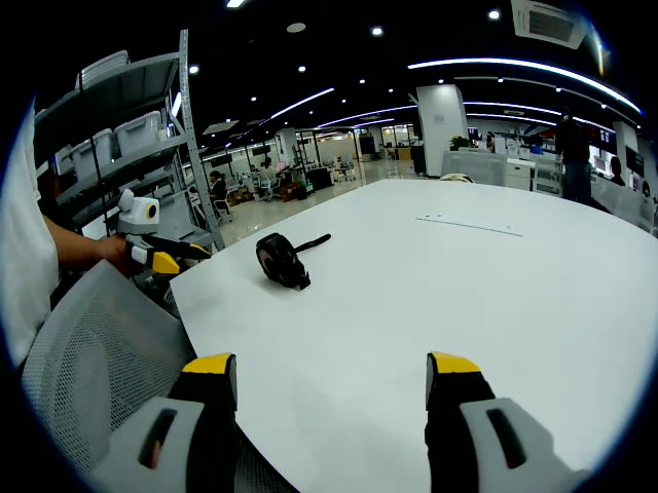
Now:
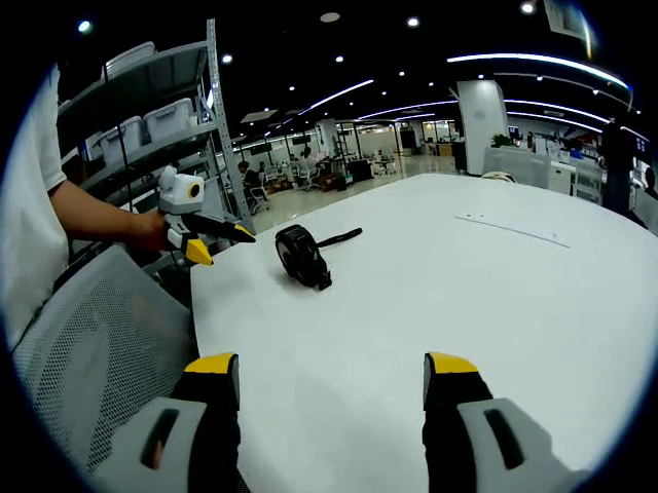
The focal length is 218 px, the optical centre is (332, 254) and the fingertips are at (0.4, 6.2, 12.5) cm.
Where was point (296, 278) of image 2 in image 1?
[278, 281]
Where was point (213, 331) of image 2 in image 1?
[206, 334]
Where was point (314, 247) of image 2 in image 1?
[292, 252]
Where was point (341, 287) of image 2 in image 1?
[320, 289]
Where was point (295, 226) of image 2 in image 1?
[274, 234]
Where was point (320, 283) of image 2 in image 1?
[300, 283]
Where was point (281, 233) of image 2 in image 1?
[262, 241]
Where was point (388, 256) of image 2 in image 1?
[358, 256]
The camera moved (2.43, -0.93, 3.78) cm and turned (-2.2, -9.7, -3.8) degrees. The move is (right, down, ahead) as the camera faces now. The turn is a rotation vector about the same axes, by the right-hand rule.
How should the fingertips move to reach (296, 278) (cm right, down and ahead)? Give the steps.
In image 1: (278, 281)
Lens distortion: too large to triangulate
Depth by eye ≈ 35.0 cm
Right of the camera = (x − centre x) × depth / focal length = (296 − 332) × 35.0 / 218 = -5.8 cm
Down from the camera = (y − centre y) × depth / focal length = (278 − 254) × 35.0 / 218 = 3.9 cm
Offset = (right, down, depth) − fingertips = (-5.8, 3.9, 35.0) − (0.4, 6.2, 12.5) = (-6.2, -2.3, 22.5) cm
Between the fingers? no
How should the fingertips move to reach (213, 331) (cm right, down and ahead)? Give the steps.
In image 1: (206, 334)
Lens distortion: too large to triangulate
Depth by eye ≈ 27.4 cm
Right of the camera ≈ -17.6 cm
Down from the camera ≈ 11.3 cm
Offset = (right, down, depth) − fingertips = (-17.6, 11.3, 27.4) − (0.4, 6.2, 12.5) = (-18.0, 5.1, 14.9) cm
Between the fingers? no
